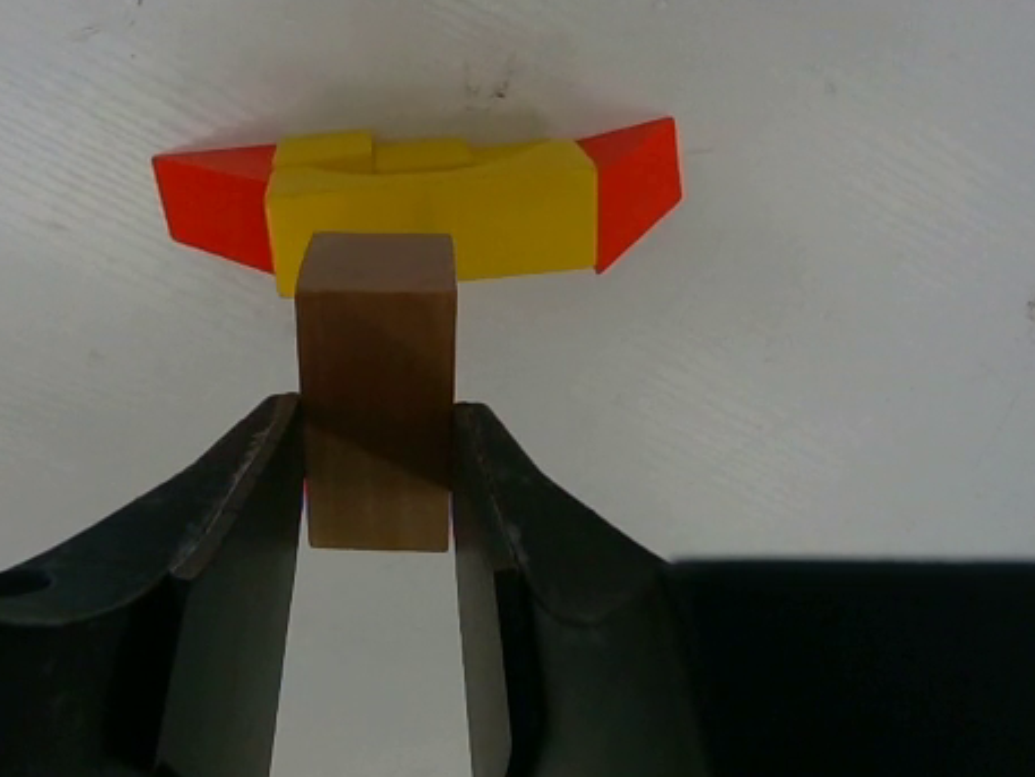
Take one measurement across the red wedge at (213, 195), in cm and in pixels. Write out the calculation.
Actual size: about 2.8 cm
Edge pixels: (212, 251), (214, 149)
Size in pixels = sqrt((214 - 212)^2 + (251 - 149)^2) = 102 px
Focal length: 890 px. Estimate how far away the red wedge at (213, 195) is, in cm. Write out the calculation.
Distance from the camera = focal length * actual size / size in pixels = 890 * 2.8 / 102 = 24.4 cm
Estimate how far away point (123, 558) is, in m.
0.081
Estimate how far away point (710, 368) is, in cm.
28.0
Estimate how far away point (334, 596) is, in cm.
31.2
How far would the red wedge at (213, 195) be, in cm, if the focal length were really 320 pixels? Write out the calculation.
Distance from the camera = focal length * actual size / size in pixels = 320 * 2.8 / 102 = 8.8 cm
